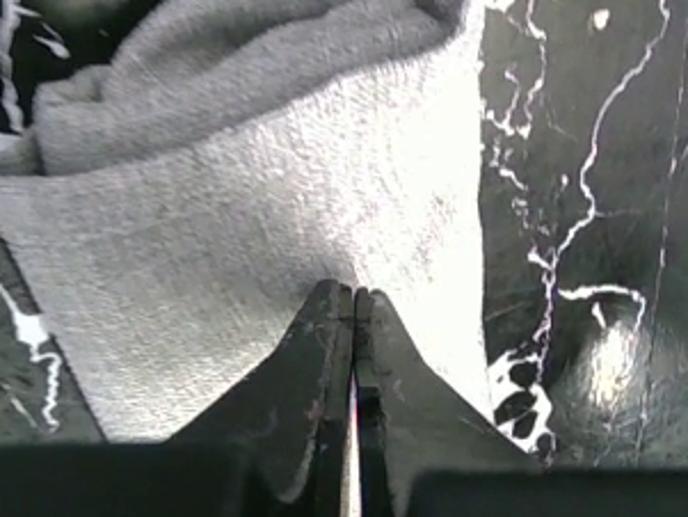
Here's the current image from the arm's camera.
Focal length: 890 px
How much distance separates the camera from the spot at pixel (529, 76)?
19.3 centimeters.
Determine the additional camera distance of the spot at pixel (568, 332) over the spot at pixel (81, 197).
10.9 centimeters.
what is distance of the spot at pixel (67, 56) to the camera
14.3 centimeters.
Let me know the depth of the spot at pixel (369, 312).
12.8 centimeters.
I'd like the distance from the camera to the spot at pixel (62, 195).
13.6 centimeters.
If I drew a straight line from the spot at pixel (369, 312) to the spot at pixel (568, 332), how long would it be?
13.2 centimeters.
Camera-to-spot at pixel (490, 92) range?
18.9 centimeters.
